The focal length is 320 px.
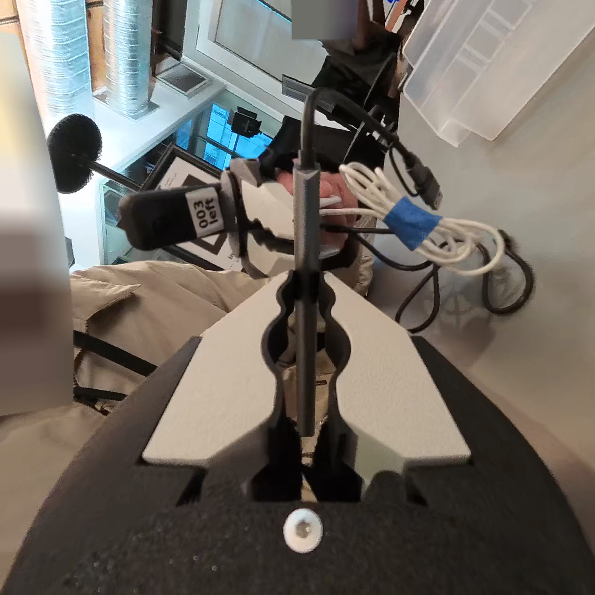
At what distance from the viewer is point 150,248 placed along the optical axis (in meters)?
0.27

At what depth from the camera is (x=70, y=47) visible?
2.60 m

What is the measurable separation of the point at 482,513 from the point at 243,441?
1.78 inches

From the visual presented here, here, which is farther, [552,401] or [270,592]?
[552,401]

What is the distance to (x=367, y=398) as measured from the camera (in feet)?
0.24

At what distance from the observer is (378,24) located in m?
1.82

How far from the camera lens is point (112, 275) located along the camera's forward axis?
463mm

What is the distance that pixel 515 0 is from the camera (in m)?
0.24

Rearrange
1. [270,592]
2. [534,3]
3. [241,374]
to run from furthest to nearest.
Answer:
1. [534,3]
2. [241,374]
3. [270,592]

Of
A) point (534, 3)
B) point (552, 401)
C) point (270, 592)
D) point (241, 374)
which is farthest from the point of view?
point (534, 3)

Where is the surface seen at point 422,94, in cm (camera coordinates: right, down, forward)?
(10.9, -17.6, 28.5)

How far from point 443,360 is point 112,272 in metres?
0.49

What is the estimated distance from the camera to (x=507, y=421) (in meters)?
0.07

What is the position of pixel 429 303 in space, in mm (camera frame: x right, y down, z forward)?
(116, 7, 282)

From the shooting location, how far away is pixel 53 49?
2.50 m

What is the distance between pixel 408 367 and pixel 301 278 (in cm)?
6.4

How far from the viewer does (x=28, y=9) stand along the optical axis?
92.90 inches

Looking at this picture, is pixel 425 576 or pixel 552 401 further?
pixel 552 401

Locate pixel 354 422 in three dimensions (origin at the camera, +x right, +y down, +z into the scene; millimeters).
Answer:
(12, 27, 69)

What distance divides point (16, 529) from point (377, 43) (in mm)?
2392

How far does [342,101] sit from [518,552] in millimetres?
178

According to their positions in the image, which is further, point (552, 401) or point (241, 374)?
point (552, 401)

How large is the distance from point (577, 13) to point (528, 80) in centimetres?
4.4
